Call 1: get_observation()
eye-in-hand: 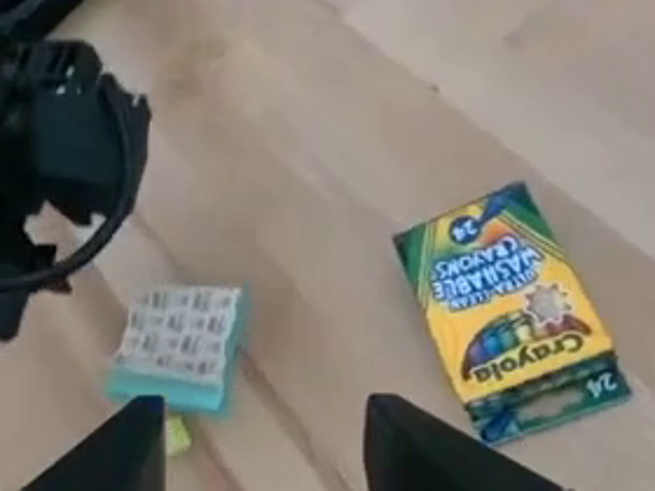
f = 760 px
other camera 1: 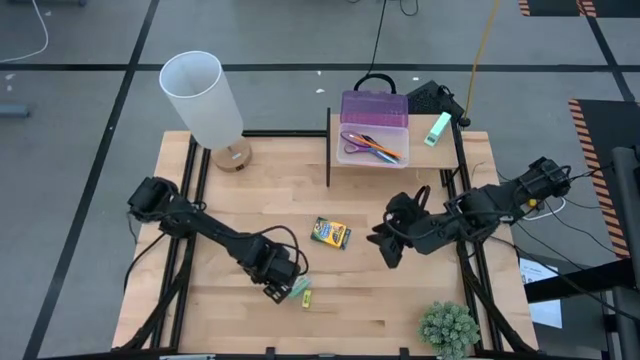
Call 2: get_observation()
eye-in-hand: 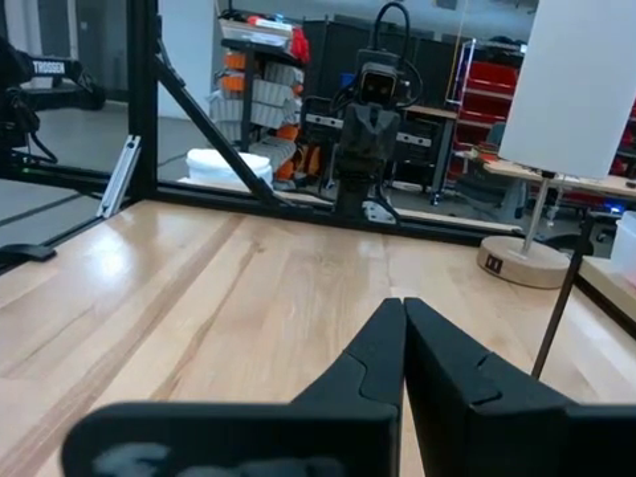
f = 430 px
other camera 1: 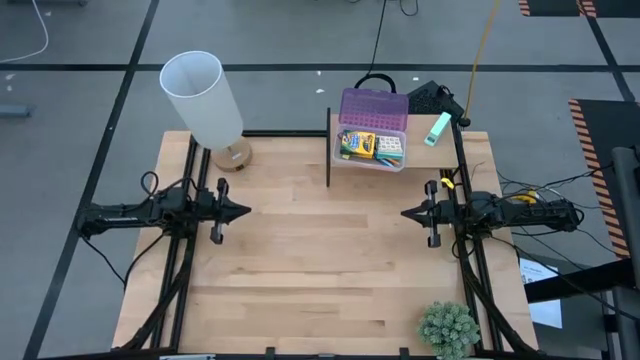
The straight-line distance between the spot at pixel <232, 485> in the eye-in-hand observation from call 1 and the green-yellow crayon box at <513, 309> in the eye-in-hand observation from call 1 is 176 millimeters.
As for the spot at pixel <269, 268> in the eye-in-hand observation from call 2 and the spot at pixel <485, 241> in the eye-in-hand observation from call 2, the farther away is the spot at pixel <485, 241> in the eye-in-hand observation from call 2.
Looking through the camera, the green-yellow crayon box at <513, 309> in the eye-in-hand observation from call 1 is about 383 millimeters away.
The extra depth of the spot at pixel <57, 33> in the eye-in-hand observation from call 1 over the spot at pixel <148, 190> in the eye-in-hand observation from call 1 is 99 millimeters.
